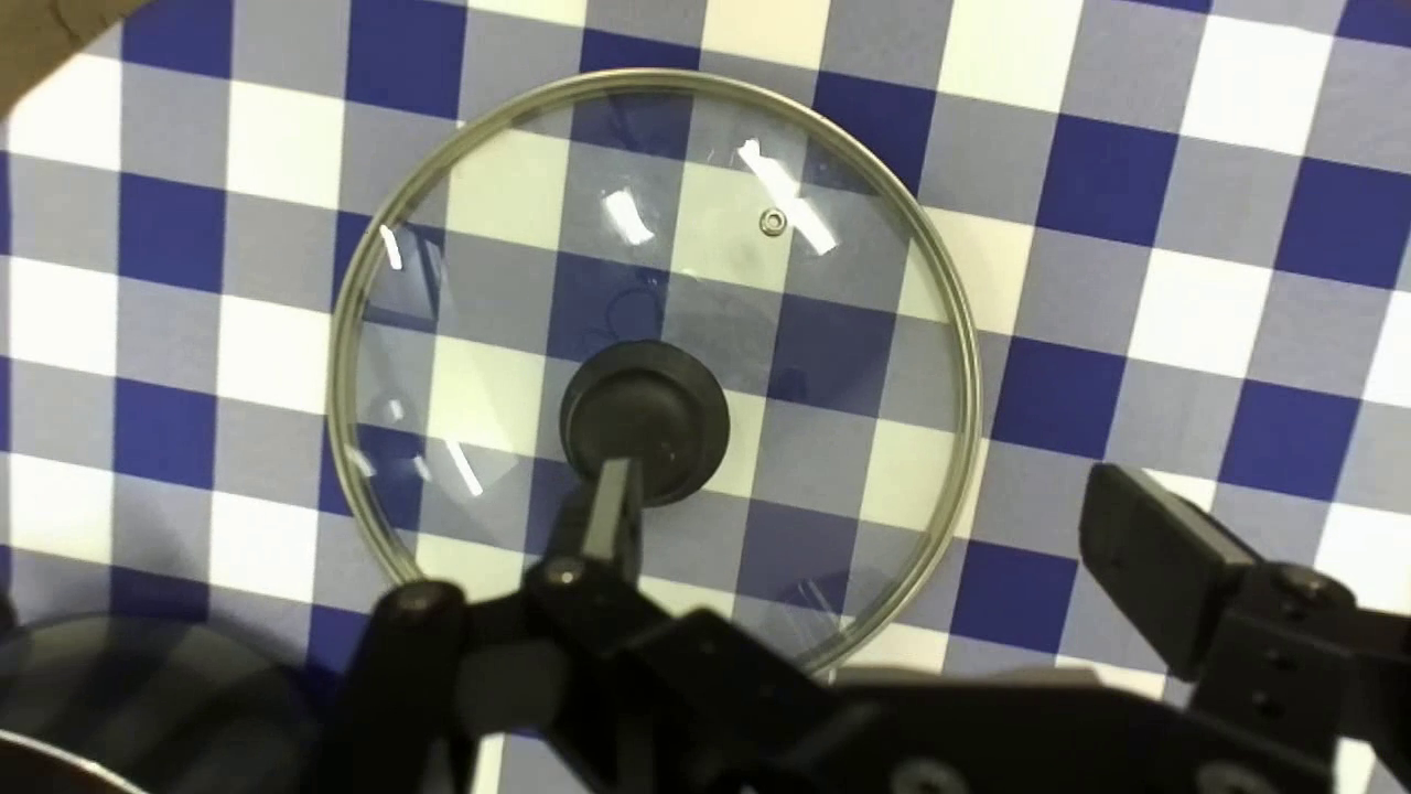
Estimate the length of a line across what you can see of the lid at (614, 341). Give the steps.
Real size ≈ 24.3 cm
Edge pixels: (344, 285), (978, 417)
Apparent size = √((978 − 344)² + (417 − 285)²) = 648 px
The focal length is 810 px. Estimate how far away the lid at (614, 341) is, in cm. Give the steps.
Depth = focal length × real size / apparent size = 810 × 24.3 / 648 = 30.4 cm
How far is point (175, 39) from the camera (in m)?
0.30
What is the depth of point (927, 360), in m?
0.30
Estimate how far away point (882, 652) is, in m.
0.32
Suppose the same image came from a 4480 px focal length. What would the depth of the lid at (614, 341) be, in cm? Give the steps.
Depth = focal length × real size / apparent size = 4480 × 24.3 / 648 = 168.0 cm
